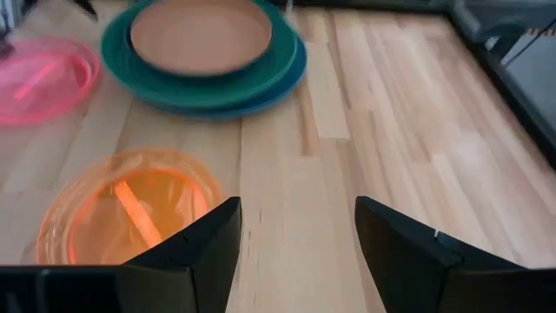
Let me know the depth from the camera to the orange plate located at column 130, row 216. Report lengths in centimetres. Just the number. 26.8
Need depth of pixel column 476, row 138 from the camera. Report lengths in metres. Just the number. 0.369
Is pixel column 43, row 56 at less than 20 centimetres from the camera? No.
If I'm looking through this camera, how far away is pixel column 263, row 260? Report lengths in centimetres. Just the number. 25.7
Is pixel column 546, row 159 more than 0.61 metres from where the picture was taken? No.
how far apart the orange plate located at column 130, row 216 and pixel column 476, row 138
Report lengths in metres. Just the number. 0.425
